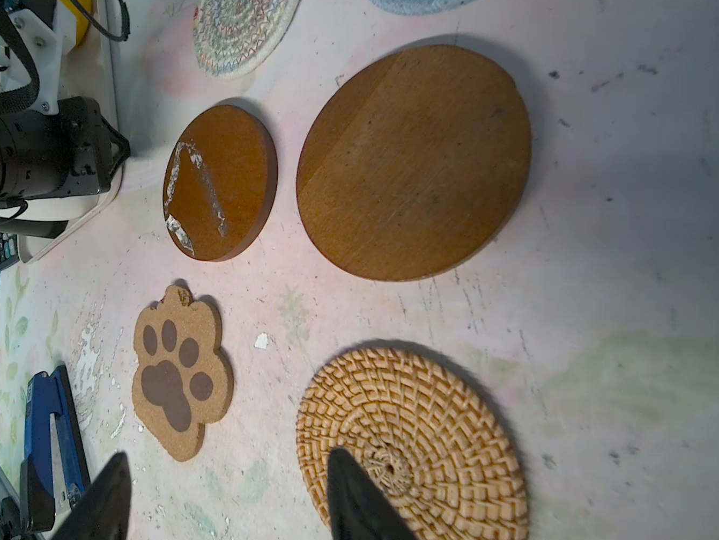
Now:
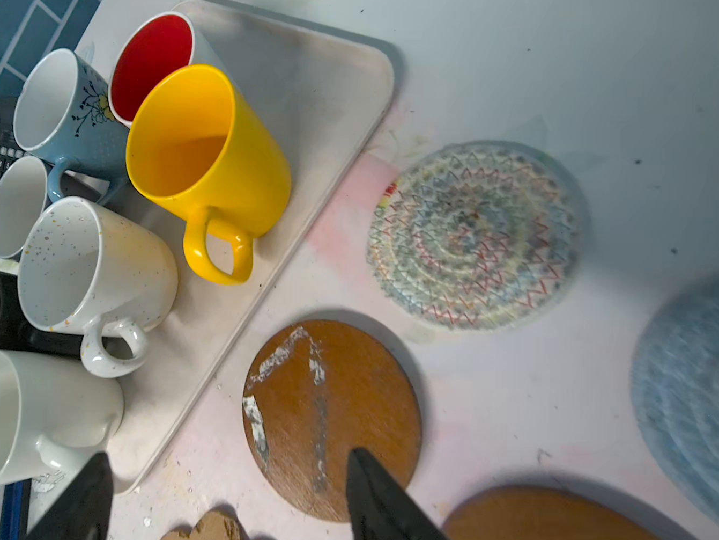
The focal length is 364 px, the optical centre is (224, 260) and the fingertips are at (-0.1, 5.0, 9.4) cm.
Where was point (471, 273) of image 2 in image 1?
[253, 13]
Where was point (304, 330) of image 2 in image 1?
[181, 143]
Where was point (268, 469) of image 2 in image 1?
[195, 251]
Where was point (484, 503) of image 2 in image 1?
[311, 136]
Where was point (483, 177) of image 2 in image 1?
out of view
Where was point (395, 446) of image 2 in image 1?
[252, 157]
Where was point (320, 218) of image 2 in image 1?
[172, 74]
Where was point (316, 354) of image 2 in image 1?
[192, 150]
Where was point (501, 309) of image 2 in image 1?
[275, 15]
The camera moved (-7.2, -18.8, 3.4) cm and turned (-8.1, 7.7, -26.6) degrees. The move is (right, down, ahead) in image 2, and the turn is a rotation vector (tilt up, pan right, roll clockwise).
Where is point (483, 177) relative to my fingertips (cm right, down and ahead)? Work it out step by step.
Match in image 1: out of view, so can't triangulate
Depth ≈ 21.4 cm
Right of the camera ≈ 15.3 cm
Down from the camera ≈ -4.7 cm
From the fingertips = (right, down, depth) − fingertips = (15.3, -4.7, 21.4) − (-0.1, 5.0, 9.4) = (15.4, -9.7, 12.0) cm
Between the fingers? no
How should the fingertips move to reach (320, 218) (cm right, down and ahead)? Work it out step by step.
Match in image 1: (172, 74)
Lens distortion: small
Corrected for the turn = (172, 74) rotated by (8.1, -7.7, 26.6) degrees = (228, -14)
Disparity in y = -14 − 218 = -232 px
Pixels from centre = -14 − 260 = -274 px
Depth = (focal length × move down − pixels from centre × move ahead) / disparity = (364 × (-18.8) − (-274) × 3.4) / (-232) = (-6843.2 − (-931.6)) / (-232) = -5911.6 / (-232) = 25.5 cm
Right of the camera = (x − centre x) × depth / focal length = (320 − 224) × 25.5 / 364 = 6.7 cm
Down from the camera = (y − centre y) × depth / focal length = (218 − 260) × 25.5 / 364 = -2.9 cm
From the fingertips = (right, down, depth) − fingertips = (6.7, -2.9, 25.5) − (-0.1, 5.0, 9.4) = (6.8, -7.9, 16.1) cm
Between the fingers? no
